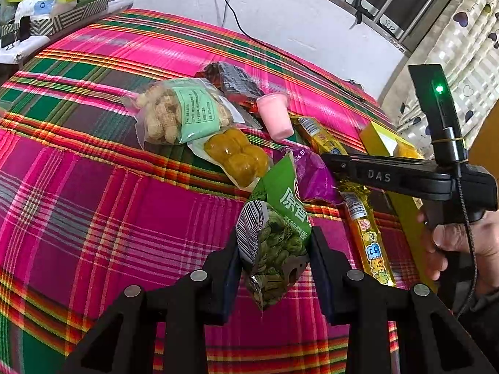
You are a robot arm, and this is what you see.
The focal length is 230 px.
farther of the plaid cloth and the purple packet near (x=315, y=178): The purple packet
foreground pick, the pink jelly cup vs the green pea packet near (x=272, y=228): The green pea packet
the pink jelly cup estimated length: 0.051m
